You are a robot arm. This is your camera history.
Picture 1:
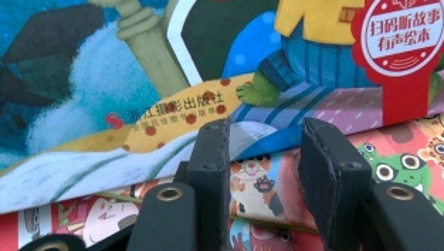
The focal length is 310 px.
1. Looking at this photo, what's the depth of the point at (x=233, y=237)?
11.1 cm
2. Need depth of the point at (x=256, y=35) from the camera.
10.2 cm
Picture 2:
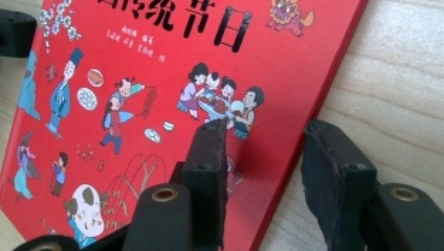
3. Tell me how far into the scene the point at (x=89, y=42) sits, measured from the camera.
16.3 cm
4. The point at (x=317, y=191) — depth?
8.1 cm
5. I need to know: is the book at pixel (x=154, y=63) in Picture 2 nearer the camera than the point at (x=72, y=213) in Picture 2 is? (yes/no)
yes
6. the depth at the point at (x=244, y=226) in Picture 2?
10.2 cm
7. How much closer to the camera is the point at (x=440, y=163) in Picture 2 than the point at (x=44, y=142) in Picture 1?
2.1 cm
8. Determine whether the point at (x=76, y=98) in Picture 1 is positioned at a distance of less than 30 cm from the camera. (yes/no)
yes
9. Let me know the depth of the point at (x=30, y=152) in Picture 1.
10.7 cm
